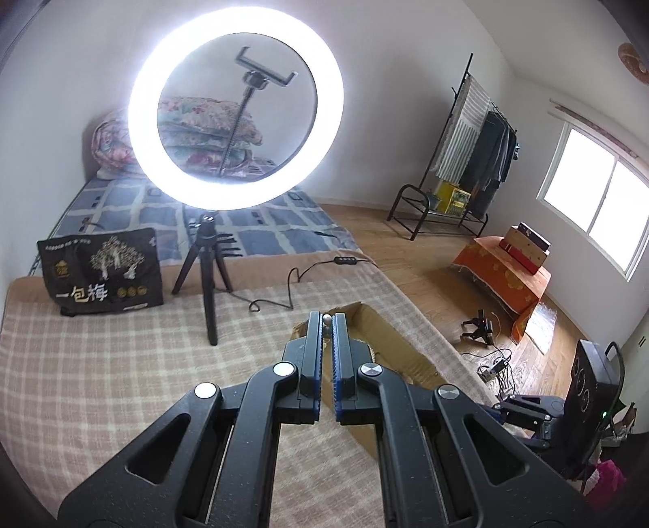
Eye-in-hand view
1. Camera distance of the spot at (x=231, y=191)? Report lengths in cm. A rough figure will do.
About 30 cm from the camera.
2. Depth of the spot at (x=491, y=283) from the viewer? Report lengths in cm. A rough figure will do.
144 cm.
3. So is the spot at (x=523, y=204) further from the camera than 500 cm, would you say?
no
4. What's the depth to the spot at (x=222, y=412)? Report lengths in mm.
Around 61 mm.
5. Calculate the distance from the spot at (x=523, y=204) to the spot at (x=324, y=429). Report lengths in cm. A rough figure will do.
roughly 327 cm
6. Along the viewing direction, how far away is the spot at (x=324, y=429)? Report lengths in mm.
Close to 295 mm.
